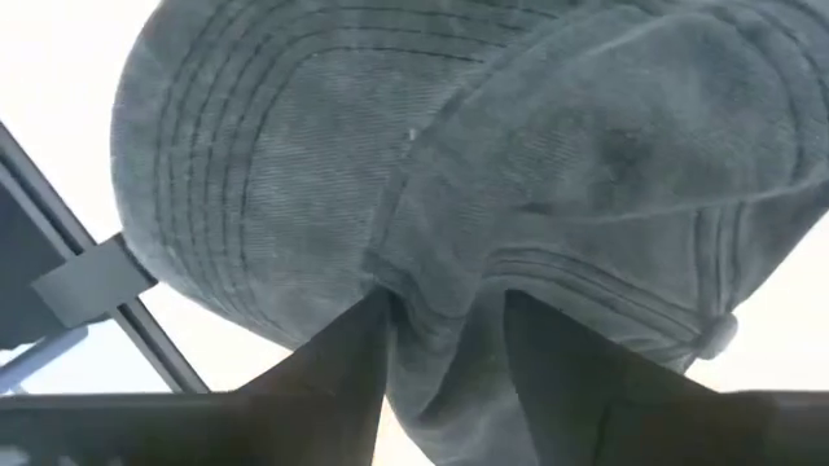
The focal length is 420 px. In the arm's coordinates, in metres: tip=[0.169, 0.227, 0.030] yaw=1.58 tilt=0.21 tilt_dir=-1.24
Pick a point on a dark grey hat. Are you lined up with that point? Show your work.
Dark grey hat: pixel (454, 150)
Spot straight below the gripper: (454, 306)
Gap right in the picture ≈ -0.002 m
Gap up in the picture ≈ 0.041 m
Picture right, in the arm's axes = (cos(yaw), sin(yaw)) = (cos(1.58), sin(1.58)) = (-0.009, 1.000)
Picture up, in the arm's axes = (-sin(yaw), cos(yaw)) = (-1.000, -0.009)
Move = gap right * picture right + gap up * picture up = -0.002 * (-0.009, 1.000) + 0.041 * (-1.000, -0.009) = (-0.041, -0.002) m
Target = tip + move = (0.169, 0.227) + (-0.041, -0.002) = (0.128, 0.225) m
Length of the move = sqrt((-0.041)^2 + (-0.002)^2) = 0.041 m
Lined up (within 0.02 m)? 0.041 >= 0.02, so no
